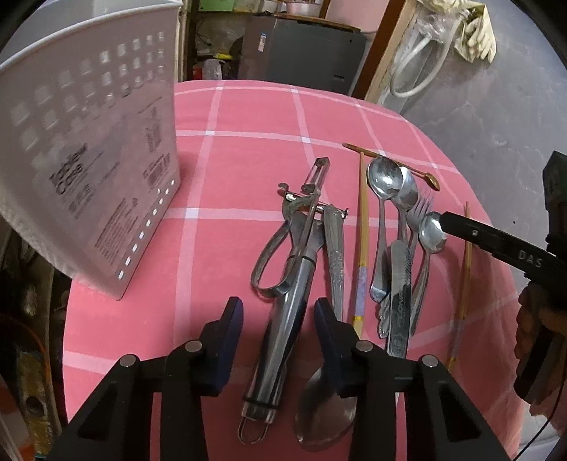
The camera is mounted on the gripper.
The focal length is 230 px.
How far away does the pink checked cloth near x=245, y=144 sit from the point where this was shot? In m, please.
0.203 metres.

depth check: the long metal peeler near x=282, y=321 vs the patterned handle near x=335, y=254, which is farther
The patterned handle.

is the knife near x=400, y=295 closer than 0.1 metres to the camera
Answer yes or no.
No.

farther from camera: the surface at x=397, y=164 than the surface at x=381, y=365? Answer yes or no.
Yes.

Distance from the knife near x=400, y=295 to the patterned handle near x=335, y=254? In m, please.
0.052 metres.

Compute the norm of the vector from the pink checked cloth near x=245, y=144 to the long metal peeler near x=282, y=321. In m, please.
0.163 metres.

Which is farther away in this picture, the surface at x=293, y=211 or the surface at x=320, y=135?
The surface at x=320, y=135.

